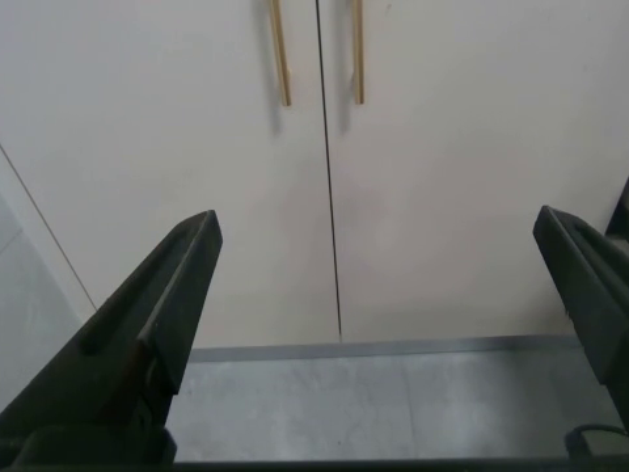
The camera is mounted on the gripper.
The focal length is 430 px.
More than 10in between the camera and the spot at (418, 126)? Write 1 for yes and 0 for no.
1
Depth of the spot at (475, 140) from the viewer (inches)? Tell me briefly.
20.7in.
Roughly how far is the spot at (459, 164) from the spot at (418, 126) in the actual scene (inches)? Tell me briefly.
Straight line: 3.2in.
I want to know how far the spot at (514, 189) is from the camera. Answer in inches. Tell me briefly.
That's 22.4in.
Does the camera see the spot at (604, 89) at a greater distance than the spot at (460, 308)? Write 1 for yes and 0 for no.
0
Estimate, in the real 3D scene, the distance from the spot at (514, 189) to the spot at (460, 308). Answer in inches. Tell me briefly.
roughly 9.9in
